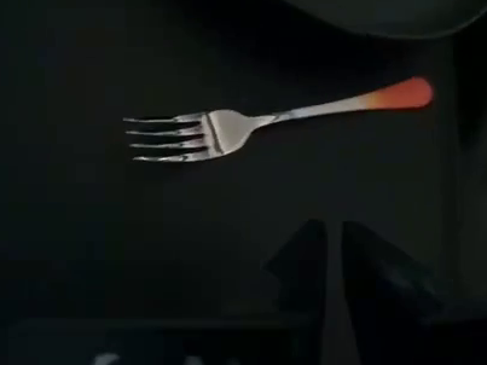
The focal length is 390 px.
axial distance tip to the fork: 0.083 metres.
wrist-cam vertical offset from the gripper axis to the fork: 0.010 metres up.
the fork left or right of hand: Left.
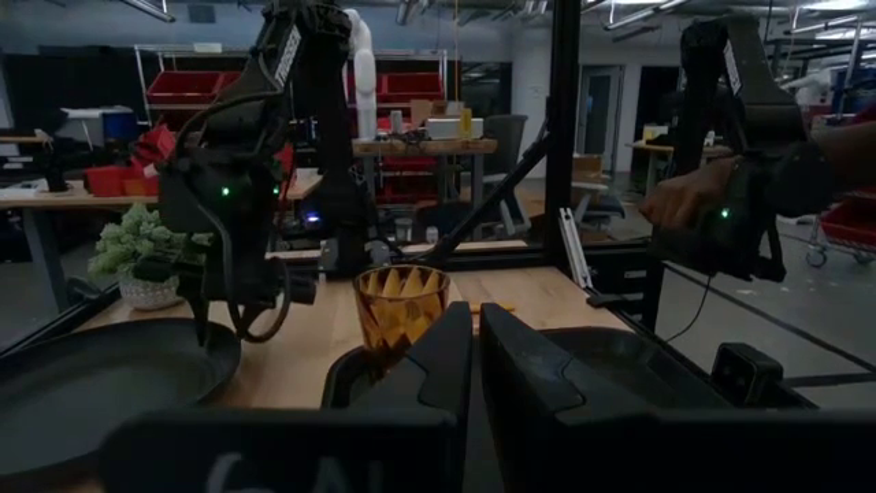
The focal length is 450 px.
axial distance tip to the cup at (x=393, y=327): 0.254 metres.
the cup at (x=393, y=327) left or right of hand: Left.
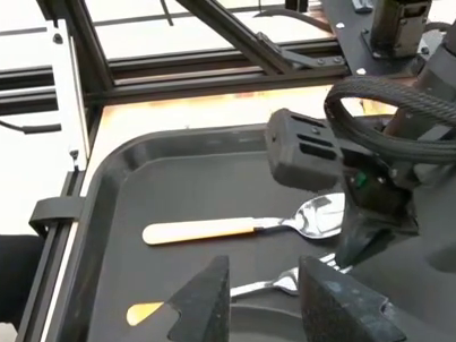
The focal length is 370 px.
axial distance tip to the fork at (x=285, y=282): 0.151 metres.
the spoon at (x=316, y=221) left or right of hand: Right.
